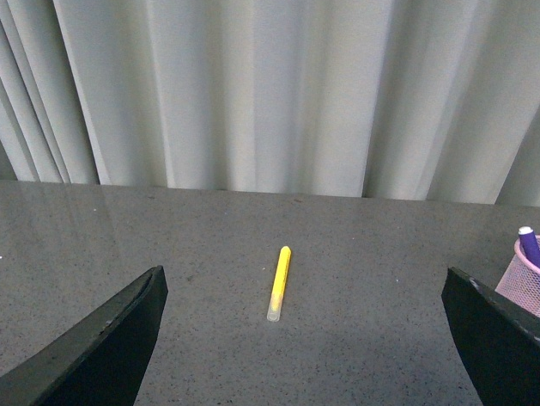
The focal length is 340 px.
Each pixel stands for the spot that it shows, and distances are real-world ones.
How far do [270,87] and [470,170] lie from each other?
1.367ft

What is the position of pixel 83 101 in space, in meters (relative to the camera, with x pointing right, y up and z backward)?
(-0.317, 0.173, -0.581)

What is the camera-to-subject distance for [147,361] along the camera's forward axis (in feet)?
0.291

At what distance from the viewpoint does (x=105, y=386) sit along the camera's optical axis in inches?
2.76

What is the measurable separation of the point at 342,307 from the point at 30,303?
0.392 m

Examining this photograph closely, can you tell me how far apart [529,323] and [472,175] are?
682 mm

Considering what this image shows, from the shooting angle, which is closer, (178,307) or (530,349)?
(530,349)

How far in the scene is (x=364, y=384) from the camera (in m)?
0.345

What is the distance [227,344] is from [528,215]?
0.625 m

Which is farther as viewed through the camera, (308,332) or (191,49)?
(191,49)

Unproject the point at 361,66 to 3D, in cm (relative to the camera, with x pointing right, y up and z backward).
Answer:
(14.4, 21.5, -54.4)

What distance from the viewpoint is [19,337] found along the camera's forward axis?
0.378 metres

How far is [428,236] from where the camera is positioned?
0.578 metres

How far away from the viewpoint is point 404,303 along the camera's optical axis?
44.5cm

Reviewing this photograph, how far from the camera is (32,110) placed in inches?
23.85

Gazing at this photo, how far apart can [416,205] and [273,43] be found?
399 mm

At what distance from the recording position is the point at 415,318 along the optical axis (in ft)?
1.389

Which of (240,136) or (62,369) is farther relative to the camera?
(240,136)

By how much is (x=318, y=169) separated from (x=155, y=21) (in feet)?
1.210

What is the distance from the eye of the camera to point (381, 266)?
0.507 m

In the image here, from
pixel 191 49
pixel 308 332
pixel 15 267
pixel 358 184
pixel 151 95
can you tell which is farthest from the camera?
pixel 358 184

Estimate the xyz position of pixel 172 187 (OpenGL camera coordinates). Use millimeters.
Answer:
(-195, 32, -690)

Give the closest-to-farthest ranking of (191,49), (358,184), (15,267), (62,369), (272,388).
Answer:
(62,369)
(272,388)
(15,267)
(191,49)
(358,184)
